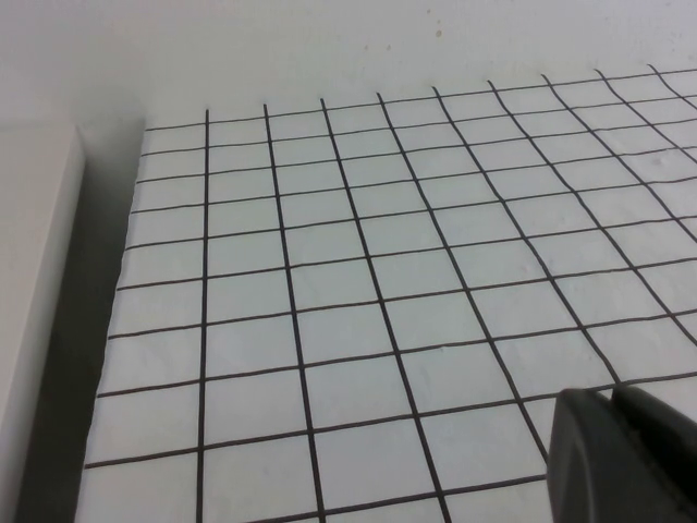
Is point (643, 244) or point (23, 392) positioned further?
point (643, 244)

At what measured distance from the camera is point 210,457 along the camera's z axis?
304 millimetres

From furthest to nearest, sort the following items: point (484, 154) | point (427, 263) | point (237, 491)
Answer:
1. point (484, 154)
2. point (427, 263)
3. point (237, 491)

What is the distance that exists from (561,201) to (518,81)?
204mm

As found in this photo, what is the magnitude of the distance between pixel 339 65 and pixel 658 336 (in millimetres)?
366

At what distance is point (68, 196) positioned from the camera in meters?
0.513

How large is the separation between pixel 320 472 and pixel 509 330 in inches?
5.28

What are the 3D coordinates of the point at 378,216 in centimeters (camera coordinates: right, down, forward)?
(2.4, -3.8, 45.5)

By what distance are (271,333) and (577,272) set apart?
0.188m

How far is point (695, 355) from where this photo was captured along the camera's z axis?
0.344 metres

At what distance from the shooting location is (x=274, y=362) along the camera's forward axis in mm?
349

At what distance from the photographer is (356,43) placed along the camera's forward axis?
582 millimetres

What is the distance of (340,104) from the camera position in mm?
598

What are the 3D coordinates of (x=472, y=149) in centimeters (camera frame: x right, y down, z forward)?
(10.1, -9.6, 52.4)

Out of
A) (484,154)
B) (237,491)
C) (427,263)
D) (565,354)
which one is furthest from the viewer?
(484,154)

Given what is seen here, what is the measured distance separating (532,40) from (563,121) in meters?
0.102

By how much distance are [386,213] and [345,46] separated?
202 mm

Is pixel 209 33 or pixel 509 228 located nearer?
pixel 509 228

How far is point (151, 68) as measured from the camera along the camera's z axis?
56.4 cm

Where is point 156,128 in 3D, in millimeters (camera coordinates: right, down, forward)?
(-163, -123, 572)

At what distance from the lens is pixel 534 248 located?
42.0 cm

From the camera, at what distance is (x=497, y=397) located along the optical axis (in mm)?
326
